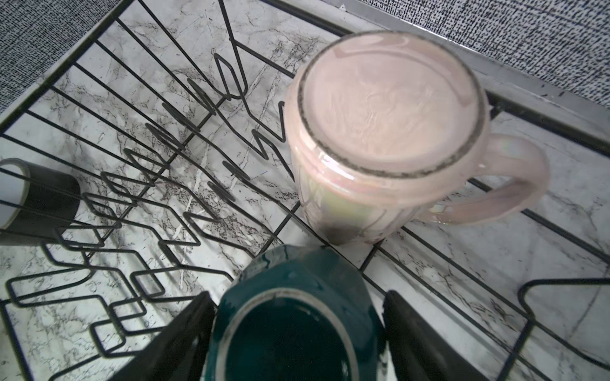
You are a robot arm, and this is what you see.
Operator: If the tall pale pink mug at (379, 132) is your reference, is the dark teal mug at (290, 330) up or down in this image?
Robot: Down
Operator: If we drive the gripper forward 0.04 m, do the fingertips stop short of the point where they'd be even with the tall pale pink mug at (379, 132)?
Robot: No
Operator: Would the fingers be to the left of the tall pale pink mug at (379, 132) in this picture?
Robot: Yes
